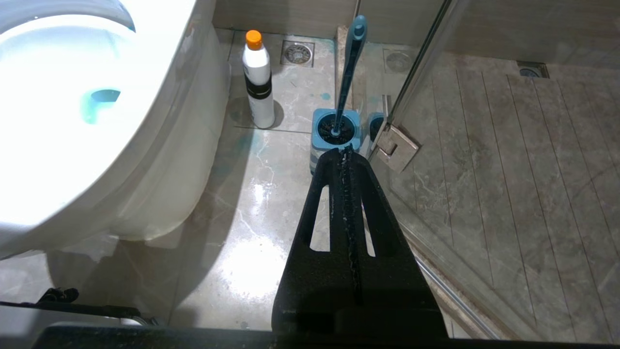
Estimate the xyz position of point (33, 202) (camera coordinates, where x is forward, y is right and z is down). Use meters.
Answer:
(0.313, -0.284, 0.028)

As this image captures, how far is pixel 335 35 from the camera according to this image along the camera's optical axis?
0.99 metres

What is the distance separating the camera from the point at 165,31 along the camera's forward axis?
431 mm

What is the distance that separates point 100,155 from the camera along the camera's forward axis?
0.34 m

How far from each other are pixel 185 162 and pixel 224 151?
0.15m

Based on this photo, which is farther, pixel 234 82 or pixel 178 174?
pixel 234 82

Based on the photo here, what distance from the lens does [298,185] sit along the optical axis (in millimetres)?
786

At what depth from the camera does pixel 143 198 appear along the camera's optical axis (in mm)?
479

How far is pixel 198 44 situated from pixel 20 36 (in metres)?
0.30

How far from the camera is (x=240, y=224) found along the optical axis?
2.415ft

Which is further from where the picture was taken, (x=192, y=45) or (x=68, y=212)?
(x=192, y=45)

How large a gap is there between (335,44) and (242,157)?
18.88 inches

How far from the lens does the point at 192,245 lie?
710mm

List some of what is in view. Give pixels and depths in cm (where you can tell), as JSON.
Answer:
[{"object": "toilet brush", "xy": [349, 63]}, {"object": "cleaner", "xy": [257, 80], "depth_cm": 68.1}]

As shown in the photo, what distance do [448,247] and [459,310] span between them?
0.13 meters

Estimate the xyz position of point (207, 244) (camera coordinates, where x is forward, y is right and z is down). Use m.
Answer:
(0.713, -0.240, 0.158)

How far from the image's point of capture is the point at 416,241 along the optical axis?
688 millimetres

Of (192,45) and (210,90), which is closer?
(192,45)
